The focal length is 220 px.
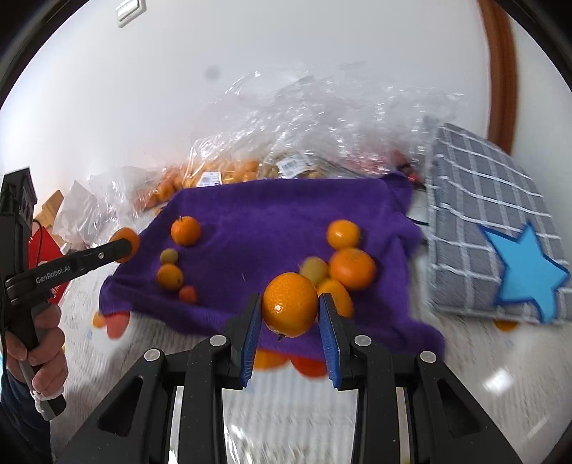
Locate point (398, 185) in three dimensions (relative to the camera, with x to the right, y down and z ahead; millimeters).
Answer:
(144, -77, 263)

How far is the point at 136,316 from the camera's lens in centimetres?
21.4

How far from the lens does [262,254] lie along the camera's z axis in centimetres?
24.8

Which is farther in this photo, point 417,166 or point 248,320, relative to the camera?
point 417,166

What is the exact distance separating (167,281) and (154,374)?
18.5 cm

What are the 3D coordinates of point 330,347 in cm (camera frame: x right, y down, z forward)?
(1.6, 4.3, 8.2)

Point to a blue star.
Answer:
(501, 243)

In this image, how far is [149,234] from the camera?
280mm

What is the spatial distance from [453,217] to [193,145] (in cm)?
46.7

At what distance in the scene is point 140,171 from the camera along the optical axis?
1.204 feet

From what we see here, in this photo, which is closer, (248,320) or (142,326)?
(248,320)

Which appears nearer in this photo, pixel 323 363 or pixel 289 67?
pixel 323 363

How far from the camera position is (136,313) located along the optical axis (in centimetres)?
21.7

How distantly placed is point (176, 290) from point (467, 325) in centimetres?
30.3

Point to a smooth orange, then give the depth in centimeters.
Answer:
[290,309], 10.3 centimeters

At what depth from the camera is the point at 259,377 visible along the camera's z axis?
15.5cm

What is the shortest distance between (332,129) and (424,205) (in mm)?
186

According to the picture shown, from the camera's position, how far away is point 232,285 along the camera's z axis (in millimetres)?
223

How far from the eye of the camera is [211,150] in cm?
38.5
